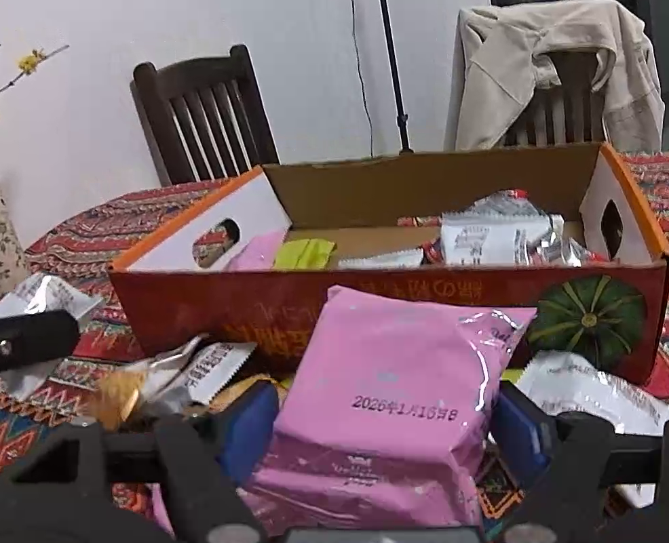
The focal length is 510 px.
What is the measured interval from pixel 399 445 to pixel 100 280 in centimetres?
47.0

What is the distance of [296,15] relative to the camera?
142.3cm

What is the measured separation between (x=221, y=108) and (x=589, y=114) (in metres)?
0.90

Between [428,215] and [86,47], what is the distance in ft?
2.35

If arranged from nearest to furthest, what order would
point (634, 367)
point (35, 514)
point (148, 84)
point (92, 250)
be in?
point (35, 514) < point (634, 367) < point (92, 250) < point (148, 84)

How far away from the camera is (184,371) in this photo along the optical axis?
10.23 inches

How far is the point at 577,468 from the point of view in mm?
70

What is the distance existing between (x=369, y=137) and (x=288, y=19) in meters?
0.59

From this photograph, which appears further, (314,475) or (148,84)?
(148,84)

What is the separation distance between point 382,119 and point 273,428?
71.60 inches

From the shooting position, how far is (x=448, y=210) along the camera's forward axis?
447 millimetres

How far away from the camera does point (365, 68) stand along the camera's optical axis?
68.28 inches

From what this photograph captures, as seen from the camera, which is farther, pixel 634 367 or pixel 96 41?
pixel 96 41

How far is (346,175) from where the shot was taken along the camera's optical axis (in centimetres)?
46.8

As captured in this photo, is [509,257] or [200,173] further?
[200,173]

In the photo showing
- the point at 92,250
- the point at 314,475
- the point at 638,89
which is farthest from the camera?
the point at 638,89

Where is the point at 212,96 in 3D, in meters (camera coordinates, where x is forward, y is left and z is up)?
(1.085, 0.284, 0.397)

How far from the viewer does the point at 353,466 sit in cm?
11.6

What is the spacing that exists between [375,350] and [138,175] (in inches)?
35.67

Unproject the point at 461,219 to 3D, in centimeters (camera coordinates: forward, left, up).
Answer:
(29.5, -7.5, 3.1)

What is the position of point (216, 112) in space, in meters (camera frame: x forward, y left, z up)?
(1.098, 0.277, 0.363)

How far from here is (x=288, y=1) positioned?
1389mm

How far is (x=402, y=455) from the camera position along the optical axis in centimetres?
11.2
